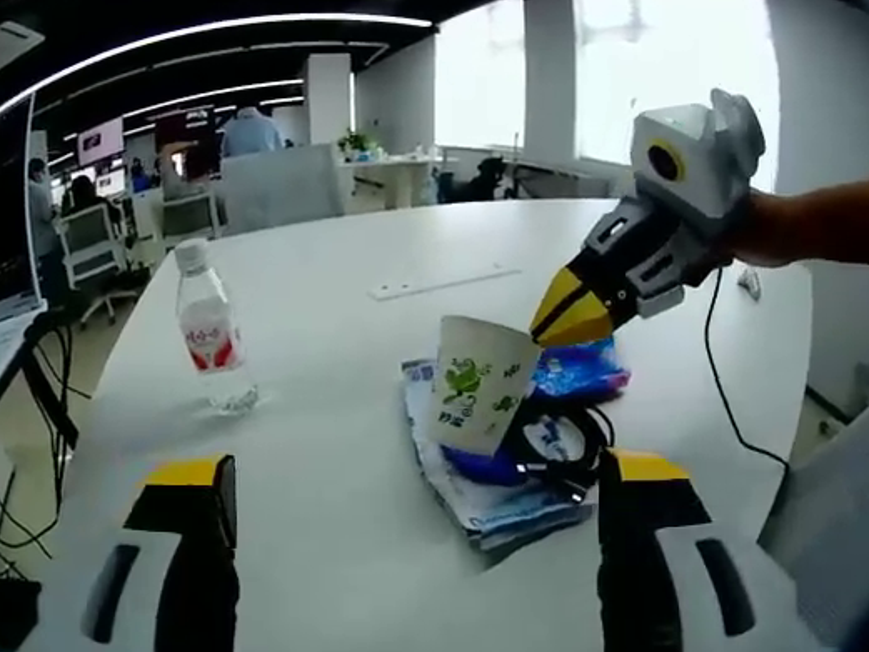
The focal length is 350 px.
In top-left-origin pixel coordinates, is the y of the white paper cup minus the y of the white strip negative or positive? Positive
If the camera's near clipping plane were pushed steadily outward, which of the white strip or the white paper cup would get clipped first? The white paper cup
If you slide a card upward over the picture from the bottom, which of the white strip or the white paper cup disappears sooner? The white paper cup
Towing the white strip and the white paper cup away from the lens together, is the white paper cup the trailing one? Yes
